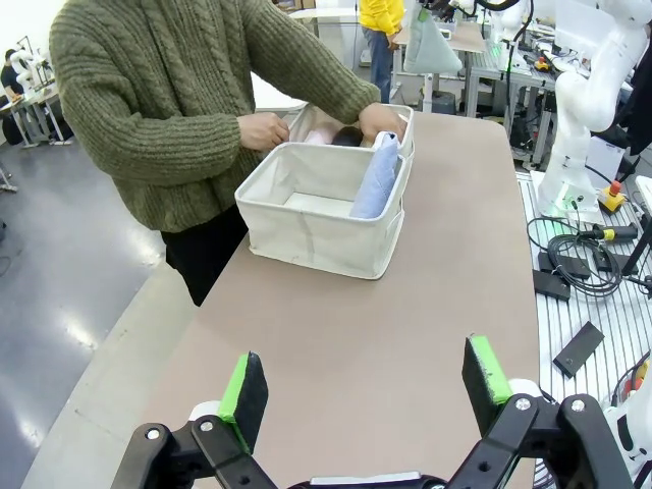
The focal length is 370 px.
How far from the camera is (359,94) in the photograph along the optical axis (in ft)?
2.664

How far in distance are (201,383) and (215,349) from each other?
6.5 centimetres

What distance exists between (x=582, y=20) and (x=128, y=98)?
2.507 m

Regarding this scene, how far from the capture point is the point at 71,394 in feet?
4.584

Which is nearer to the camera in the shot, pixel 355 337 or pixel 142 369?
pixel 355 337

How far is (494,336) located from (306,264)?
1.202ft

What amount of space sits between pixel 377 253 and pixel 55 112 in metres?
4.735

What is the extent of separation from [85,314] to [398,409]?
6.449 feet

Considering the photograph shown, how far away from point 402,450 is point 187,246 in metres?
0.682

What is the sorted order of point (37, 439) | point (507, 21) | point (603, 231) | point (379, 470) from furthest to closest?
1. point (507, 21)
2. point (37, 439)
3. point (603, 231)
4. point (379, 470)

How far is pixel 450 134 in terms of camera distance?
40.73 inches

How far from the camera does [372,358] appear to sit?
1.822ft

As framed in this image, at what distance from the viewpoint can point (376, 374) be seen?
1.752ft

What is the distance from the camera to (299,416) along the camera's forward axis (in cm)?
49.6

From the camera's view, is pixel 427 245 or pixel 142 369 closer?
pixel 427 245

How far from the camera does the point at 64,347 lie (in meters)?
1.617

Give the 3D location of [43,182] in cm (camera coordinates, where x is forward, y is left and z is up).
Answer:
(300.4, 291.6, 68.8)

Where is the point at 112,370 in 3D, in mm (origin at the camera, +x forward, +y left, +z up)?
(1496, 1010, -576)

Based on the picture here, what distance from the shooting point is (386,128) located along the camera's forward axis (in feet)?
2.718

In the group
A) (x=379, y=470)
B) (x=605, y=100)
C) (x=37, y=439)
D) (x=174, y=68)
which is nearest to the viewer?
(x=379, y=470)

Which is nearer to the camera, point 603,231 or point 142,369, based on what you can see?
point 603,231

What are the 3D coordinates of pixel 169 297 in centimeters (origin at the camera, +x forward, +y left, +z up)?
(179.4, 80.4, -25.2)

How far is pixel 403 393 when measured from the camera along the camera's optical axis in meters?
0.507
